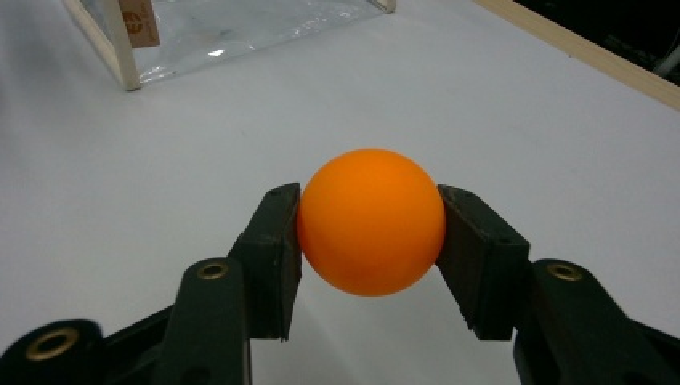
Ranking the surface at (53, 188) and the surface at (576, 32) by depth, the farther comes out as the surface at (576, 32).
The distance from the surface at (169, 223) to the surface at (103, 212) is 3.5 centimetres.
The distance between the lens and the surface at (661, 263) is 19.4 centimetres.
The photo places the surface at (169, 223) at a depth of 18.1 centimetres.
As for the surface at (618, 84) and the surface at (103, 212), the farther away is the surface at (618, 84).
